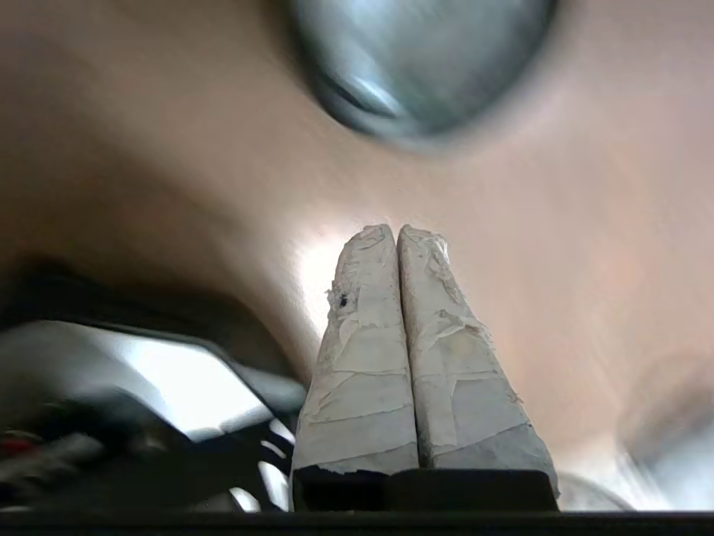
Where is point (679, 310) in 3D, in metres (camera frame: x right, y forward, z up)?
(0.697, 1.031, -0.091)

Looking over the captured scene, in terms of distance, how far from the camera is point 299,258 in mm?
751

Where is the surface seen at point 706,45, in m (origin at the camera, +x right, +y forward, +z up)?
(0.548, 0.747, 0.349)

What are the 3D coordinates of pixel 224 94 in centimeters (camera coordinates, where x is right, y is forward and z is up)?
(-16.8, 60.3, 22.0)

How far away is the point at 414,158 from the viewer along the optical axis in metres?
0.715

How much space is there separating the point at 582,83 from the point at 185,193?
0.609m

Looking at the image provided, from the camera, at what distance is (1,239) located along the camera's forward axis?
620 mm

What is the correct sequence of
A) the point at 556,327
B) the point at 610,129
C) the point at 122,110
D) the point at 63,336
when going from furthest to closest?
the point at 556,327 → the point at 610,129 → the point at 122,110 → the point at 63,336

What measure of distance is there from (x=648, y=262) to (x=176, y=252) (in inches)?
34.57

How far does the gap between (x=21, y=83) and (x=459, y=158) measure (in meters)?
0.576

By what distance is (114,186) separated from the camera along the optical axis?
0.624m

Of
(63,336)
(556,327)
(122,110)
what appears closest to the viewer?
(63,336)

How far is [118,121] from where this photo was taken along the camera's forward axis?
0.586 meters

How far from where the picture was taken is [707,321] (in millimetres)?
1057

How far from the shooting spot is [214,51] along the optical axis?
1.893 ft

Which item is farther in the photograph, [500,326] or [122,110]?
[500,326]

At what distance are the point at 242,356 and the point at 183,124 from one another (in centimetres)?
30.2

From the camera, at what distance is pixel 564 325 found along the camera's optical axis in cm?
97.6

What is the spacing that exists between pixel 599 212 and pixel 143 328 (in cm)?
77.1

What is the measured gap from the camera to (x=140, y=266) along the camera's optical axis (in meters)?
0.689

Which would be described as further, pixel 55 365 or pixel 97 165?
pixel 97 165

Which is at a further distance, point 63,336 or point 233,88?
point 233,88

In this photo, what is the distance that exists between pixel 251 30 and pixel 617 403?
39.87 inches
